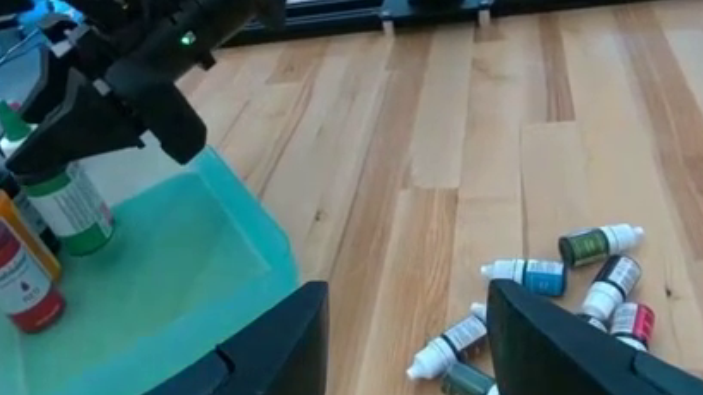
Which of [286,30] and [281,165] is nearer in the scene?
[281,165]

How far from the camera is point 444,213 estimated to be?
15.29 inches

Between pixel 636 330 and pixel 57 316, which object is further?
pixel 57 316

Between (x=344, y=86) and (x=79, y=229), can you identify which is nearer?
(x=79, y=229)

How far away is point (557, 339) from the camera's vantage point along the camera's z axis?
76 millimetres

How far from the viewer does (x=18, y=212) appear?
1.279ft

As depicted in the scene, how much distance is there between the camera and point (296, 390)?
0.076 metres

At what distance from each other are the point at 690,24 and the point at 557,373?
563 mm

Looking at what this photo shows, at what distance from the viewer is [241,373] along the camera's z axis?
0.068m

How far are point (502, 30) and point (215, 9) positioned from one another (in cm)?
33.6

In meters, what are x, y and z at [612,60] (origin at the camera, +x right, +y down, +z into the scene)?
(0.235, -0.123, 0.497)

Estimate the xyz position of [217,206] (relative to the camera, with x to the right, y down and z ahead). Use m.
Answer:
(-0.107, 0.008, 0.449)

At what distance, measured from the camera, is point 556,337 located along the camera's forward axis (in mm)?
77

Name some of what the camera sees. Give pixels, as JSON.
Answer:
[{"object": "green tray", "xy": [152, 325]}]

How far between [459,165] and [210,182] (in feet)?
0.672

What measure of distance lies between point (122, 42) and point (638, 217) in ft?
1.120

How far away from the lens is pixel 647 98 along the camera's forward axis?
443mm

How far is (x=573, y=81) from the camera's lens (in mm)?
485
